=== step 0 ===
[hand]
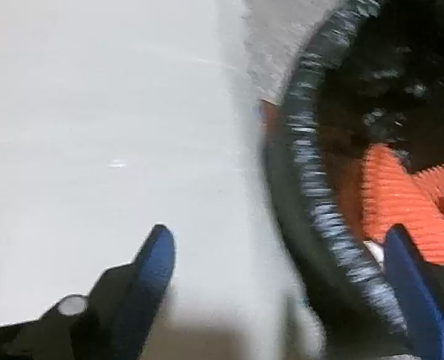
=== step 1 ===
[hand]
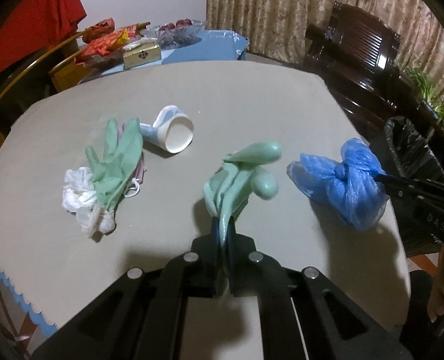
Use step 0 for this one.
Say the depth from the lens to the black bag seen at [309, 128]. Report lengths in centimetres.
The depth is 22.1 cm.
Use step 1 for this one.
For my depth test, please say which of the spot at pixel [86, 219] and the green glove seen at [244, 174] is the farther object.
The spot at pixel [86, 219], it's more distant.
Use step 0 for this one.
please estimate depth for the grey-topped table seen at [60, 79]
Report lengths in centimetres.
Somewhere near 29.4 cm.
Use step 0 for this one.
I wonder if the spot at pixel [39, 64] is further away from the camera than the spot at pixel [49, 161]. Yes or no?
Yes
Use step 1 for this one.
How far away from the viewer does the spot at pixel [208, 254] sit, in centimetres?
Roughly 8.1 cm from the viewpoint.
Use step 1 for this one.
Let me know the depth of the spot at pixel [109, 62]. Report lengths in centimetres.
About 42.1 cm from the camera.
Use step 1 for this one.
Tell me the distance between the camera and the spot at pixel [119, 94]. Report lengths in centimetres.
Around 33.0 cm.
